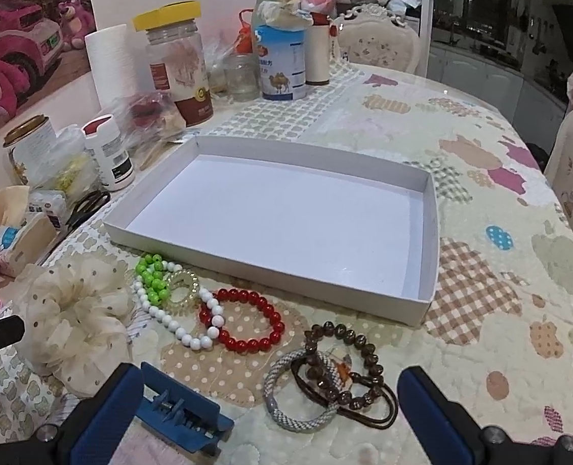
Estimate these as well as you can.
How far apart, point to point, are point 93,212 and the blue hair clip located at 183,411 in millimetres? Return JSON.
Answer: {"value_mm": 321}
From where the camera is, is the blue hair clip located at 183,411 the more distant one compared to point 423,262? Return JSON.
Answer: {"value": false}
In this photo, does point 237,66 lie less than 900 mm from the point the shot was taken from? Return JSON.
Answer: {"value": true}
